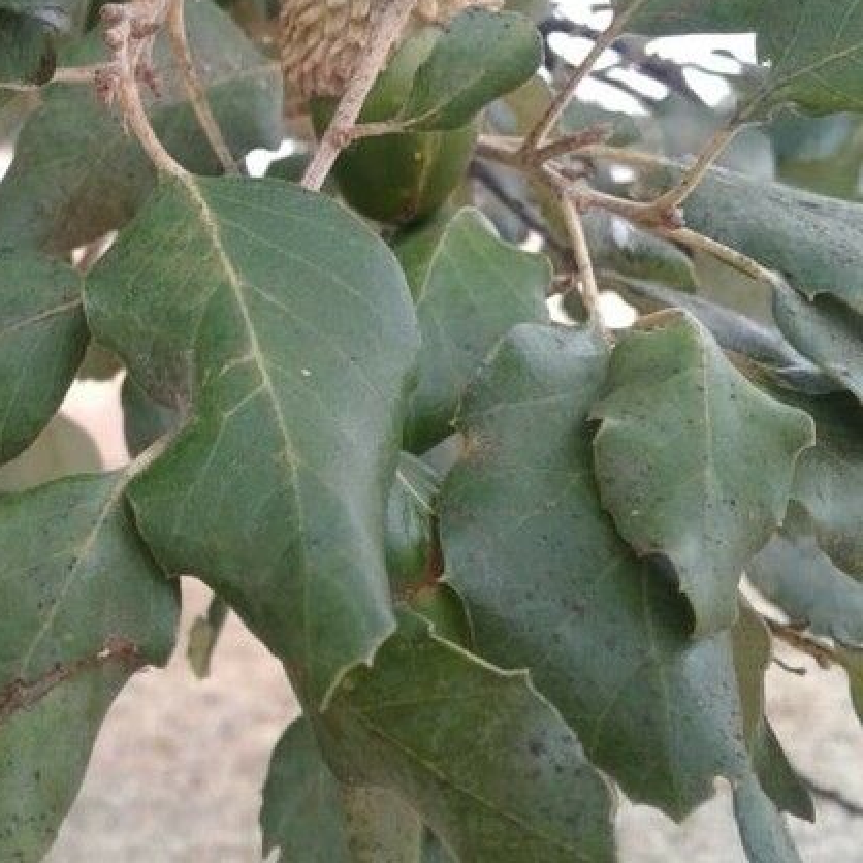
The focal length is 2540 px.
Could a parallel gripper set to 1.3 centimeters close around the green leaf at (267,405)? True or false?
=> False
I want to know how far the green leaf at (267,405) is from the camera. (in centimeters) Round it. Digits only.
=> 22
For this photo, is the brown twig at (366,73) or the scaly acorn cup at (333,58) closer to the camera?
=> brown twig
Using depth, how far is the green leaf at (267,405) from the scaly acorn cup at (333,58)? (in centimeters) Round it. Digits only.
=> 8
